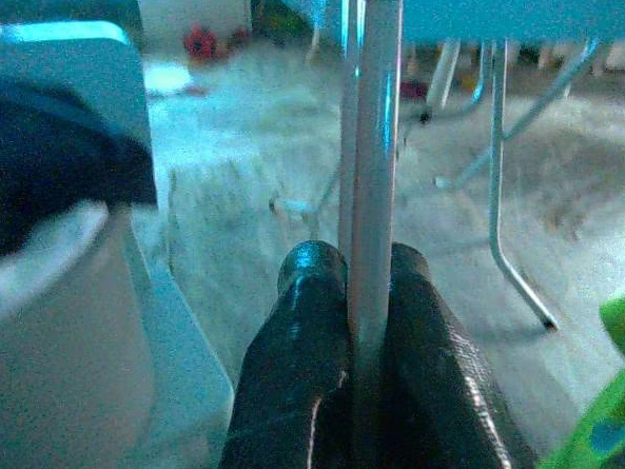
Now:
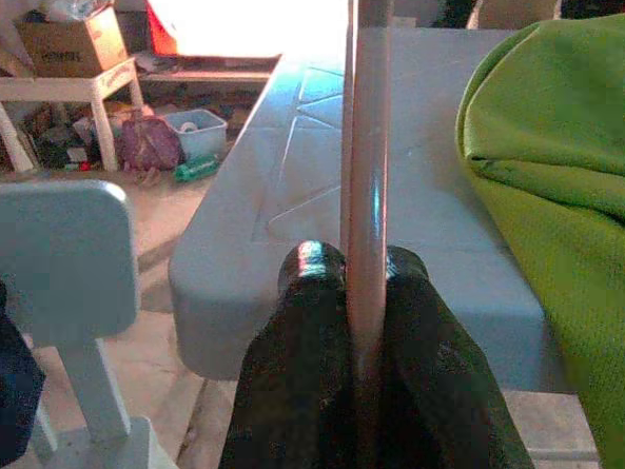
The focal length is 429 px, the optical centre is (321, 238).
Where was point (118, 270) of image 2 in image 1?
[136, 110]
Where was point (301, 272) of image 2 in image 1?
on the gripper
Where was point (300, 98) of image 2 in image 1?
out of view
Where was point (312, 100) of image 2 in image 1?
out of view
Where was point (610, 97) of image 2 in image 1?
out of view
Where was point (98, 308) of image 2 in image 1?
hidden
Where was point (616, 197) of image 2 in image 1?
out of view
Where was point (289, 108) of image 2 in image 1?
out of view
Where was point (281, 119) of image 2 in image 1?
out of view
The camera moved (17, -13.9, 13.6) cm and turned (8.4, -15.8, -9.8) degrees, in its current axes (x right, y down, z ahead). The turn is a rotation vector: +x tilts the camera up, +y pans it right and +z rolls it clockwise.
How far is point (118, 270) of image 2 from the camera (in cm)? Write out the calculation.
Match in image 1: (136, 110)
Lens distortion: small
Corrected for the turn = (136, 110) rotated by (-8.4, 15.8, 9.8) degrees = (284, 165)
Parallax in x = 284 − 118 = 166 px
Pixels from centre = 284 − 321 = -37 px
Depth = (focal length × move right − pixels from centre × move ahead) / parallax = (429 × 17 − (-37) × 13.6) / 166 = (7293 − (-503.2)) / 166 = 7796.2 / 166 = 47.0 cm
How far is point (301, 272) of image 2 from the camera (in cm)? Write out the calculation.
Match in image 1: it moves with the camera, so can't triangulate
Depth by eye ≈ 7.8 cm
